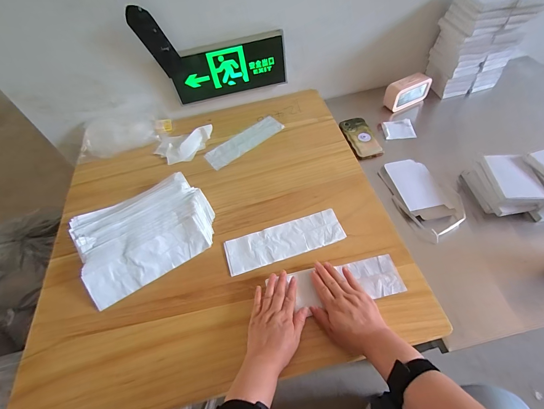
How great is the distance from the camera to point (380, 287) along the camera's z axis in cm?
53.0

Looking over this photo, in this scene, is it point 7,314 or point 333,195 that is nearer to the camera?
point 333,195

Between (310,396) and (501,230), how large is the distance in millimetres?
702

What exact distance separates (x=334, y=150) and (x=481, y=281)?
1.501 ft

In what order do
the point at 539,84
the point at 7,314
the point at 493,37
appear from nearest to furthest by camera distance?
the point at 493,37 < the point at 539,84 < the point at 7,314

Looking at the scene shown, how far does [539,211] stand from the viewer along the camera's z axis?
2.040 ft

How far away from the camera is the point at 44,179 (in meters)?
1.575

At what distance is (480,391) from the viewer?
47.4cm

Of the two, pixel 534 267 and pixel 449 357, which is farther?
pixel 449 357

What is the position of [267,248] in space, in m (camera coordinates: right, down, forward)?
(-0.010, 0.095, 0.602)

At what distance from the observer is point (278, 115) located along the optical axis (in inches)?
34.61

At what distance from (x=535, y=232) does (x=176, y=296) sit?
0.810m

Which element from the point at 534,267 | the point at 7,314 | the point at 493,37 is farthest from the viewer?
the point at 7,314

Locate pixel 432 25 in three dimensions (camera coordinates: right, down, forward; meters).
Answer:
(0.496, -0.552, 0.857)

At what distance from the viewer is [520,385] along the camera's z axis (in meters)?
0.825

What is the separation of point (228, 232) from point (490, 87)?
3.241ft

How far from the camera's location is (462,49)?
0.800 m

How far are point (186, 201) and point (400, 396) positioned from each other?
0.524 metres

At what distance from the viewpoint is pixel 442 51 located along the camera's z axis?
34.53 inches

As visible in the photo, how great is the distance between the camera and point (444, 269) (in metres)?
0.618

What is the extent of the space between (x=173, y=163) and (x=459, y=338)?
775 millimetres

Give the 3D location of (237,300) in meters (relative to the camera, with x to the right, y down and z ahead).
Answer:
(-0.067, 0.187, 0.544)

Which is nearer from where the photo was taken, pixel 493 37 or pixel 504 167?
pixel 504 167
